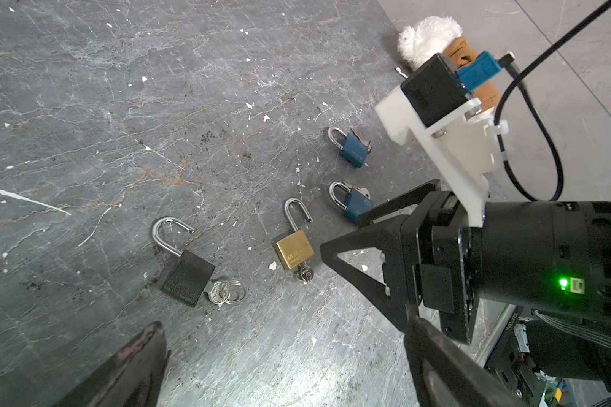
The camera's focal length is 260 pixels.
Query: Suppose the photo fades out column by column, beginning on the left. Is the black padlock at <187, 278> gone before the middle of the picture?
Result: yes
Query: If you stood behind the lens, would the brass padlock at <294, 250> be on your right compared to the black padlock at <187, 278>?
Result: yes
